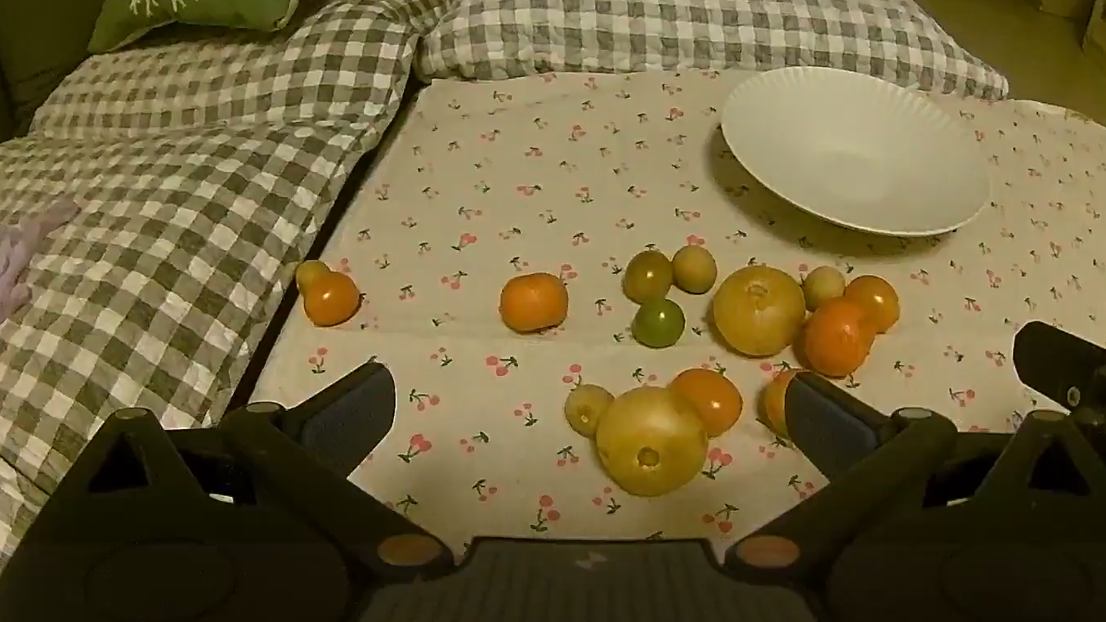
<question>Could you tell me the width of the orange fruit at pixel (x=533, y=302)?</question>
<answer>4.0 centimeters</answer>
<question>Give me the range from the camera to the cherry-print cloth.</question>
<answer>46.2 centimeters</answer>
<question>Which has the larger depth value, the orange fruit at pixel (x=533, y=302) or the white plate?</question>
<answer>The white plate</answer>
